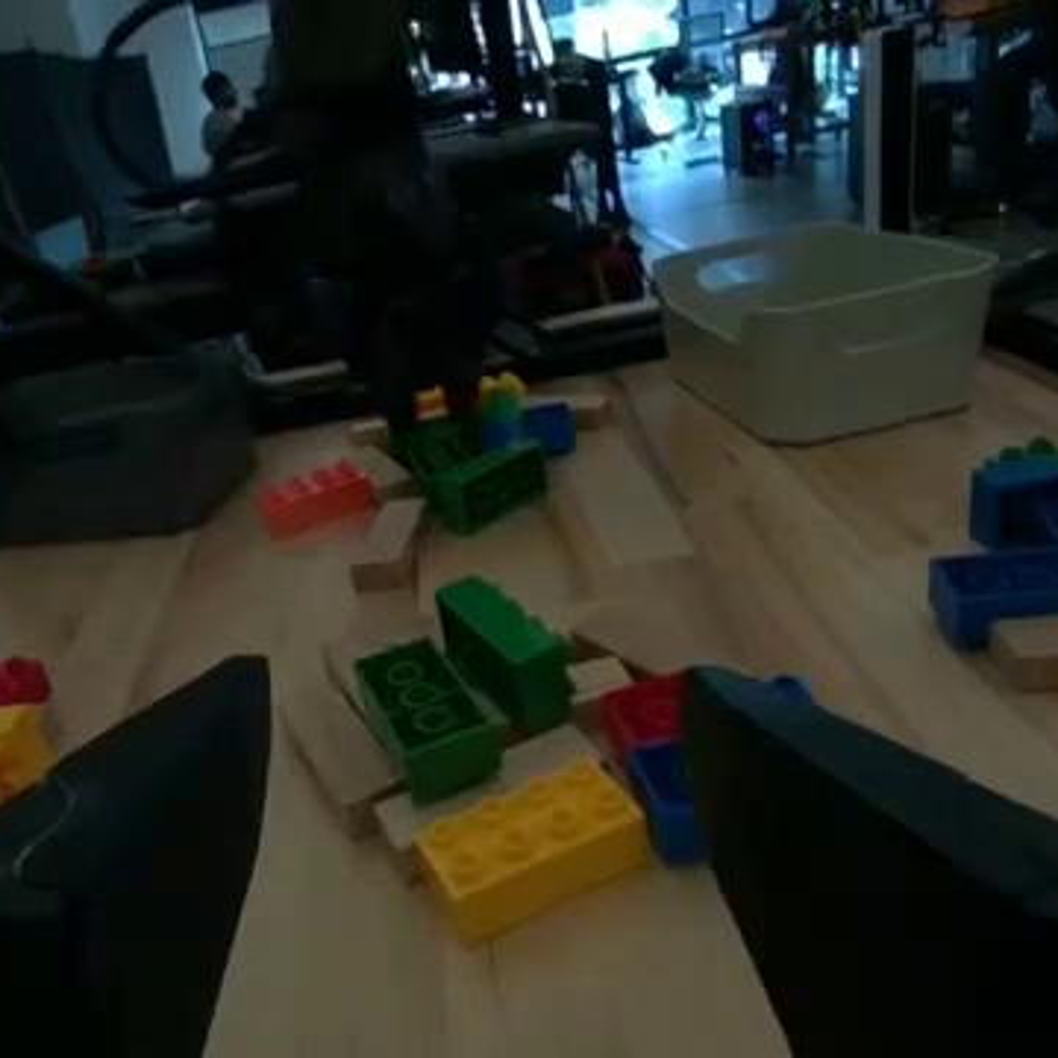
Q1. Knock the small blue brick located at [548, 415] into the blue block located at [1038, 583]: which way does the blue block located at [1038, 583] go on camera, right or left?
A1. Right

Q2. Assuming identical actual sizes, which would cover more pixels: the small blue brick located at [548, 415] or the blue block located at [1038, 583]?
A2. The blue block

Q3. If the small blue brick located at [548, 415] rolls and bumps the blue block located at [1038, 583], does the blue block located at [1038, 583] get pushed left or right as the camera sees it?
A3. Right

